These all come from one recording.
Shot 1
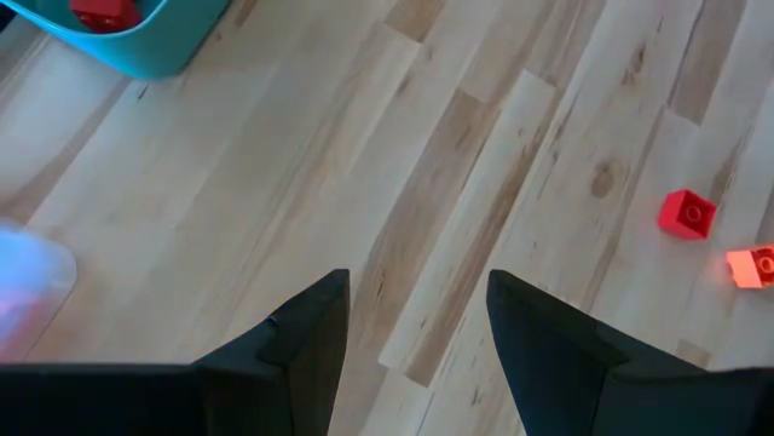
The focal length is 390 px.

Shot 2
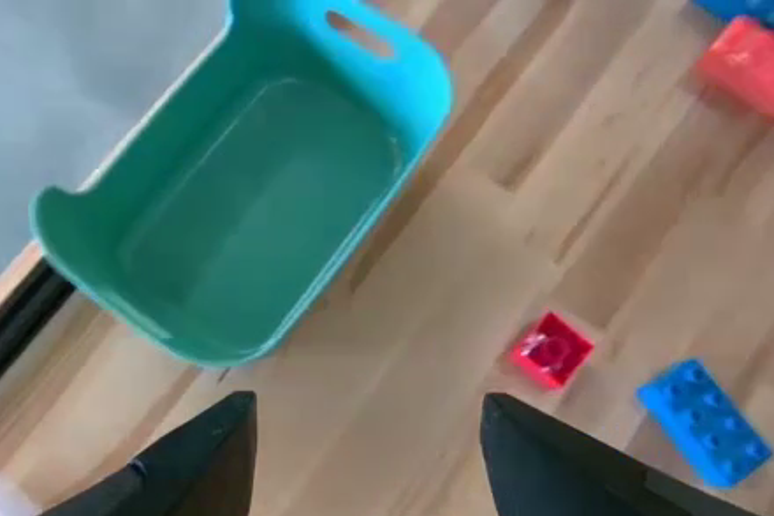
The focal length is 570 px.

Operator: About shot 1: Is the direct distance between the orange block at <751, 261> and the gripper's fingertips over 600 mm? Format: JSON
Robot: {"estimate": false}
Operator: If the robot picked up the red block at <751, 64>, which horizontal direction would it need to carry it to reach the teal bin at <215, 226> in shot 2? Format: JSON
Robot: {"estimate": "left"}
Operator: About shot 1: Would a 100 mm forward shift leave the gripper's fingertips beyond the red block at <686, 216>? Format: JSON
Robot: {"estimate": false}
